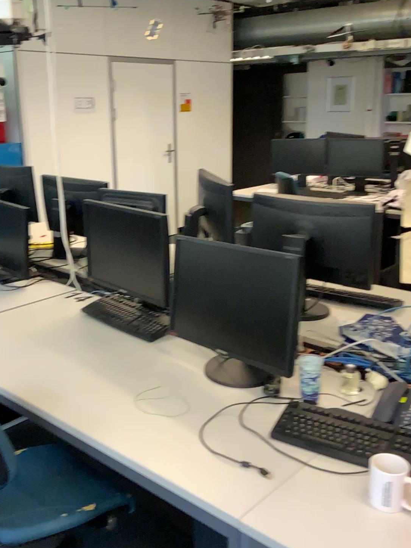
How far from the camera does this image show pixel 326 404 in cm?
179

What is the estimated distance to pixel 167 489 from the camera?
57.2 inches

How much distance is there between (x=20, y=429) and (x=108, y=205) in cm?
109

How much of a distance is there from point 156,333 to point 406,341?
3.00 ft

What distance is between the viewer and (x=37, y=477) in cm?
196

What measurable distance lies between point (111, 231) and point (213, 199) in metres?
0.71

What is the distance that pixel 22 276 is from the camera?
3.12m

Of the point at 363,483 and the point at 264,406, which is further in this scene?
the point at 264,406

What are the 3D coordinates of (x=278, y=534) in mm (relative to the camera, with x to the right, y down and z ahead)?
(152, 544, 1299)

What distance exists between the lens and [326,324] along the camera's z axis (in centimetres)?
245

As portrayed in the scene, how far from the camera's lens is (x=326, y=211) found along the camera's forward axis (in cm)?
250

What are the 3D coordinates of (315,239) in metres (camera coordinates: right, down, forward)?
(0.45, -0.14, 2.48)

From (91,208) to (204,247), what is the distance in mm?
676

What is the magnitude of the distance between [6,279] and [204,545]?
6.21 ft

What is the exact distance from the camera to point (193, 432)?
168 cm

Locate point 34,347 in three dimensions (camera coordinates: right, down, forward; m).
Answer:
(-0.64, 0.27, 2.24)

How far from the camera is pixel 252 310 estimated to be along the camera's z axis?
188 cm

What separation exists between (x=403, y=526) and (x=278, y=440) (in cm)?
39

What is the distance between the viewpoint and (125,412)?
1784mm
